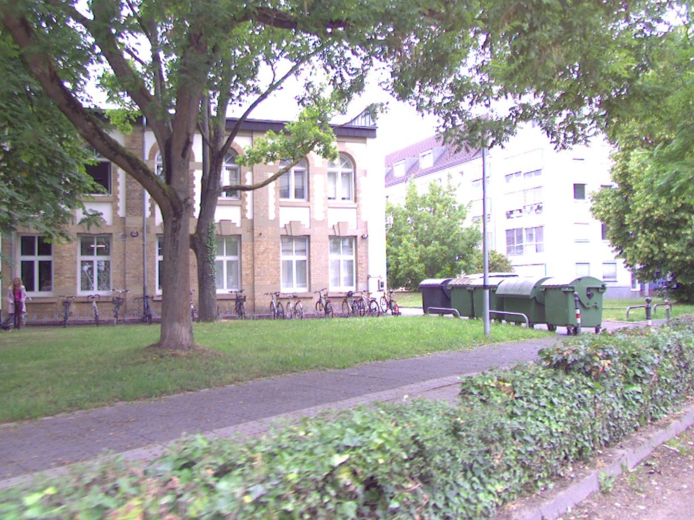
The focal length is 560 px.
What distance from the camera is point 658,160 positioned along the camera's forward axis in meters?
17.9

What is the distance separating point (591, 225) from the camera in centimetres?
4750

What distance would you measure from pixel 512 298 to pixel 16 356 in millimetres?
12817

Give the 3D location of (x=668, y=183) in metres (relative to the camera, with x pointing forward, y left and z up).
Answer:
(17.11, -8.90, 2.04)

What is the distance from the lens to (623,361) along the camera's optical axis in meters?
5.38

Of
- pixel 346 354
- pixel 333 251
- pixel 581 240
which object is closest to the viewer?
pixel 346 354

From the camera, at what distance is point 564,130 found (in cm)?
896

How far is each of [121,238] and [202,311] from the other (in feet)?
22.6

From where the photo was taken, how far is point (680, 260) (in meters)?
29.7

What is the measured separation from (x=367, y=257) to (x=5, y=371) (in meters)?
17.8

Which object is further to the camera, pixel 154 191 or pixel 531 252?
pixel 531 252

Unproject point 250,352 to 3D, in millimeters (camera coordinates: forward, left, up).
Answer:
(9915, 1726, -1607)

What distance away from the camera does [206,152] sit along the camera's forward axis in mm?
16777

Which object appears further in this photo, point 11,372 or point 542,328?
point 542,328

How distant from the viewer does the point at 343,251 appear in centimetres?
2454

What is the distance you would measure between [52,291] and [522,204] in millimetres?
40217

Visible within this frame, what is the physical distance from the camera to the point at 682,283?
105 ft

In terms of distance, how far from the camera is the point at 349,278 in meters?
24.6

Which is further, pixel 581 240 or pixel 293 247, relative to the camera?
pixel 581 240

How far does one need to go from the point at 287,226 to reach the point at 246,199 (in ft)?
6.36

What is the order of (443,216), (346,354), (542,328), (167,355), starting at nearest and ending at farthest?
1. (167,355)
2. (346,354)
3. (542,328)
4. (443,216)

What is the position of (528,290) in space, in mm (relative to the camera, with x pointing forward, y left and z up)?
(15833, -4805, -809)

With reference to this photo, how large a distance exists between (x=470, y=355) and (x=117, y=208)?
604 inches
